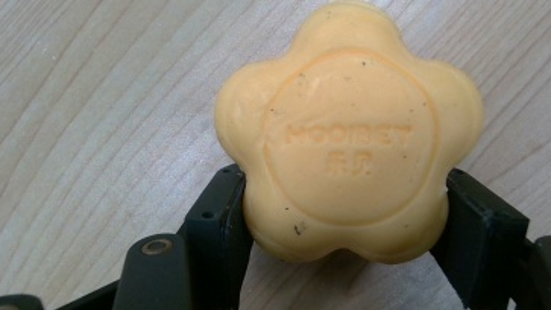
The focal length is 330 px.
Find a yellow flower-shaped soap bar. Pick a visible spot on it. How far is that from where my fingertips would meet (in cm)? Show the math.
Where the fingertips would meet: pixel (333, 204), depth ≈ 11.4 cm
Yellow flower-shaped soap bar: pixel (348, 117), depth ≈ 6.0 cm
Forward = object depth − fingertip depth = 6.0 − 11.4 = -5.4 cm
Right of the fingertips ≈ -0.2 cm
Down from the fingertips ≈ -1.9 cm
Straight-line distance = √(forward² + right² + down²) = √((-5.4)² + (-0.2)² + (-1.9)²) = 5.7 cm
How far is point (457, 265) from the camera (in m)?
0.076
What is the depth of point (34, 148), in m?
0.111
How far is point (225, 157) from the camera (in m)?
0.107
